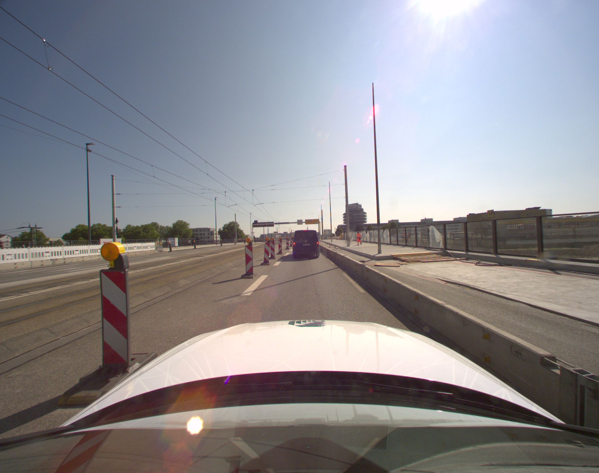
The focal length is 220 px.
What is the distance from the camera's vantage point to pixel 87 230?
78.9 ft

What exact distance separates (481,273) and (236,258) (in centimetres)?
1249

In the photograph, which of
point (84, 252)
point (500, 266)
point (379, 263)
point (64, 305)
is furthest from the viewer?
point (84, 252)

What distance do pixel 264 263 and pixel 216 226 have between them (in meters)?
50.4

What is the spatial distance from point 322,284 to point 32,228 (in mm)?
56404

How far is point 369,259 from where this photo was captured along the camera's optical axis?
47.3 ft

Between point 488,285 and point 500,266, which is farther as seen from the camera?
point 500,266

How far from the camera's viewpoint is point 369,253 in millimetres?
15927

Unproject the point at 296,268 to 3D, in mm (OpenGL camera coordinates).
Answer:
(-330, -1564, -10714)

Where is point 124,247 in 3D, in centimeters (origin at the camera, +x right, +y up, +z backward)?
(-1942, -132, -2429)

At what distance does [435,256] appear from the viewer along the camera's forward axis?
13.1 m

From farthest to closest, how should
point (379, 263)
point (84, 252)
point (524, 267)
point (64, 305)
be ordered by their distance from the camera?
point (84, 252) → point (379, 263) → point (524, 267) → point (64, 305)

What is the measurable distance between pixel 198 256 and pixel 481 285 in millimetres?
17341

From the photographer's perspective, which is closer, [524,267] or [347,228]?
[524,267]

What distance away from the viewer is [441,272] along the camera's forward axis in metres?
9.05

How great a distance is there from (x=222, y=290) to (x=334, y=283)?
3394 mm

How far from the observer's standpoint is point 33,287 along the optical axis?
711cm

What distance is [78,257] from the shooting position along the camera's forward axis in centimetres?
1922

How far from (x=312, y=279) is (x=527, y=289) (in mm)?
6112

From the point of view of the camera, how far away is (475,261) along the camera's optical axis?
37.5ft

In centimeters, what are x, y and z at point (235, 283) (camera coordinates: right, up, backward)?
(-221, -157, -730)

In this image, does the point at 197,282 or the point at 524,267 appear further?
the point at 524,267

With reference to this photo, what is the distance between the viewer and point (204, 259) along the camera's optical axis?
14255 millimetres
